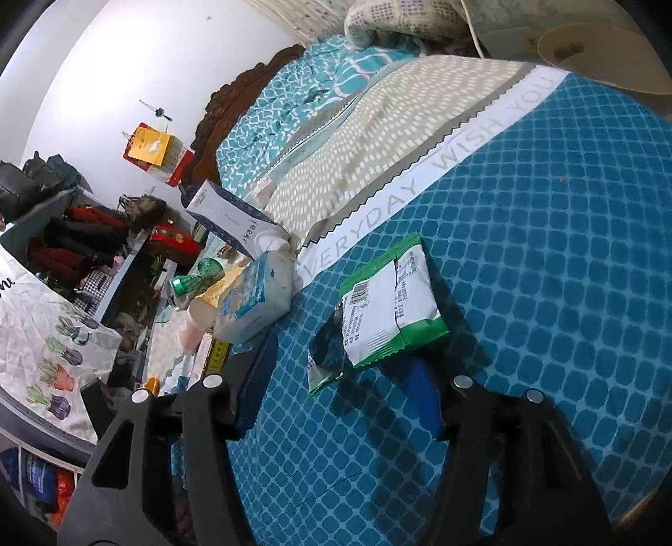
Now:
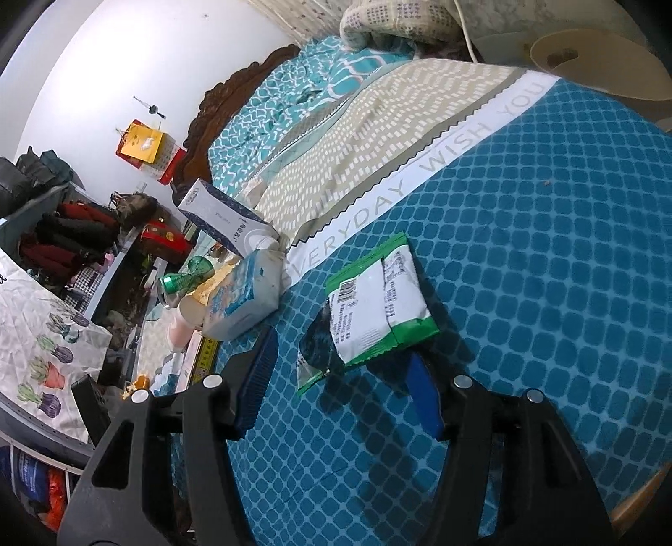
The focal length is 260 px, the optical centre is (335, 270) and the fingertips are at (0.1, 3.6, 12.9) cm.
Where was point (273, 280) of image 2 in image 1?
[284, 281]
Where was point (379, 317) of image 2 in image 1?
[388, 318]
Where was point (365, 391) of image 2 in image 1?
[379, 395]
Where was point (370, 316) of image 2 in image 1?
[379, 317]
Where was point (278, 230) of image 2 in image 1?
[289, 231]
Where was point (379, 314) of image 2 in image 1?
[388, 315]
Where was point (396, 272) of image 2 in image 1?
[408, 272]
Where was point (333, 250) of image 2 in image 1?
[345, 251]
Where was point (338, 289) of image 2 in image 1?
[352, 291]
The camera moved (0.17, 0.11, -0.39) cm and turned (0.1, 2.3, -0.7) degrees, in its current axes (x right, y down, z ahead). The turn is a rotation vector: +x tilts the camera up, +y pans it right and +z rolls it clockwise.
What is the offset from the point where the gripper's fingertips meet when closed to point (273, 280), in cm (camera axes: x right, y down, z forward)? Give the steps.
Match in image 1: (284, 281)
Lens distortion: small
With the camera's turn undone = (284, 281) rotated by (-0.1, -2.3, 0.7) degrees = (273, 281)
Disparity in y = 281 - 280 = 1 px, too small to triangulate
Estimated depth ≈ 22.8 cm
Right of the camera ≈ -5.6 cm
Down from the camera ≈ 0.9 cm
Offset = (right, down, depth) - fingertips = (-5.6, 0.9, 22.8) - (0.1, 3.6, 12.9) = (-5.7, -2.7, 9.9) cm
Between the fingers? no
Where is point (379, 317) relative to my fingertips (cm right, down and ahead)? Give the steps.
Match in image 1: (388, 318)
Lens distortion: small
With the camera's turn undone = (388, 318) rotated by (-0.1, -2.3, 0.7) degrees = (377, 319)
Disparity in x = 377 - 379 = -2 px, too small to triangulate
Estimated depth ≈ 12.0 cm
Right of the camera = (x - centre x) × depth / focal length = (379 - 335) × 12.0 / 260 = 2.0 cm
Down from the camera = (y - centre y) × depth / focal length = (317 - 270) × 12.0 / 260 = 2.2 cm
Offset = (right, down, depth) - fingertips = (2.0, 2.2, 12.0) - (0.1, 3.6, 12.9) = (1.9, -1.4, -0.9) cm
Between the fingers? maybe
